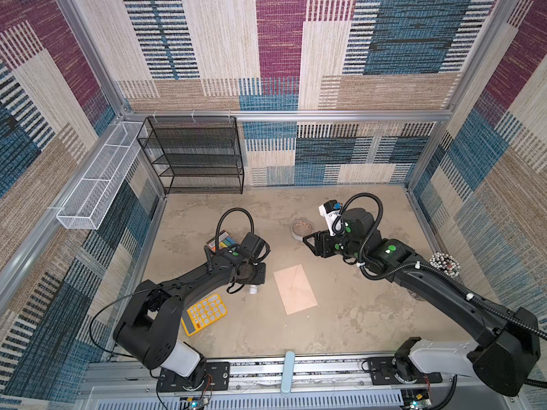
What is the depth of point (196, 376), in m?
0.650
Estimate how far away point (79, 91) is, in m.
0.758
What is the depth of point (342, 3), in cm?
70.8
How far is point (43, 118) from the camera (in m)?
0.637
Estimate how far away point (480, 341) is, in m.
0.440
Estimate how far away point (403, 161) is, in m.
1.157
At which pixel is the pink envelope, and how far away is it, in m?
(296, 291), 0.901 m
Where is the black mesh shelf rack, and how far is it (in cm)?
(193, 154), 111.3 cm
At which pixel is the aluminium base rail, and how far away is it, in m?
(321, 382), 0.741 m
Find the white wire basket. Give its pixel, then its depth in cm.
(84, 208), 71.1 cm
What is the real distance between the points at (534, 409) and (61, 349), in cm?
127.1
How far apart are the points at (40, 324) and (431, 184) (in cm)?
137.2
